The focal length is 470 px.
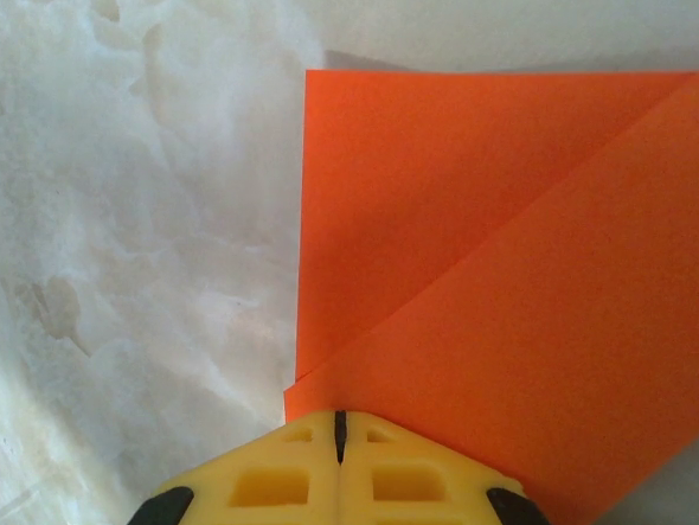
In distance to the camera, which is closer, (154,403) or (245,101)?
(245,101)

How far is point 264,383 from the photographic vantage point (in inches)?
4.26

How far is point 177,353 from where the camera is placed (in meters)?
0.128

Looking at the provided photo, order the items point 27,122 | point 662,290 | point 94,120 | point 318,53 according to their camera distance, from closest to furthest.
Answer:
point 662,290 < point 318,53 < point 94,120 < point 27,122

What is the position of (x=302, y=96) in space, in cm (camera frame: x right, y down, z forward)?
(-0.9, -3.1, 8.6)

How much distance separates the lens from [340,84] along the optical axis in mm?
79

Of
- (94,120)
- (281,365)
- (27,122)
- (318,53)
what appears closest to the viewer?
(318,53)

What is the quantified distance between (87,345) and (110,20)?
0.350ft

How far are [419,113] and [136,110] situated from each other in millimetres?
81

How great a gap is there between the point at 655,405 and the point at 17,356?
0.243 metres

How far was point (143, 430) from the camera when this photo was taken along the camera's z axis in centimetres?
14.8

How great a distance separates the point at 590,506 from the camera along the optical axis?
6.8 cm

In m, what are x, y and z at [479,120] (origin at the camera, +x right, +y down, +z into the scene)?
(0.018, -0.020, 0.067)

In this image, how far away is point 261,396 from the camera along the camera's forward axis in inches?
4.32

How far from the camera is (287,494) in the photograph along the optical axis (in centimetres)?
7.2

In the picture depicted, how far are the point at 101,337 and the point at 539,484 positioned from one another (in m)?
0.139

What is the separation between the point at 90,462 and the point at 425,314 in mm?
170

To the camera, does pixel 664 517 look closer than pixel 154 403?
Yes

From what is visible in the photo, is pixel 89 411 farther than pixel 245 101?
Yes

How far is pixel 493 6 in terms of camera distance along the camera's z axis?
0.210 ft

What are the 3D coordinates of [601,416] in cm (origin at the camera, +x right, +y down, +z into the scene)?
(3.5, 2.1, 6.5)

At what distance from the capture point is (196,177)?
10.8 centimetres
